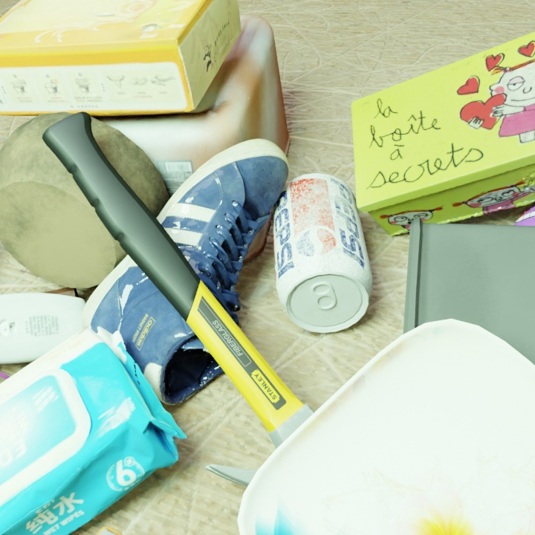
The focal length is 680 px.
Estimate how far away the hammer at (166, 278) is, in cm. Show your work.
Opposite edges: (60, 120), (293, 432)
True size across the line of sight: about 27.8 cm
Size in the image = sqrt((293 - 60)^2 + (432 - 120)^2) = 389 px
Distance = focal length * true size / size in the image = 680 * 27.8 / 389 = 48.6 cm
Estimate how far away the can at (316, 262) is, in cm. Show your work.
Opposite edges: (317, 173), (327, 333)
True size across the line of sight: about 13.9 cm
Size in the image = sqrt((327 - 317)^2 + (333 - 173)^2) = 160 px
Distance = focal length * true size / size in the image = 680 * 13.9 / 160 = 59.1 cm
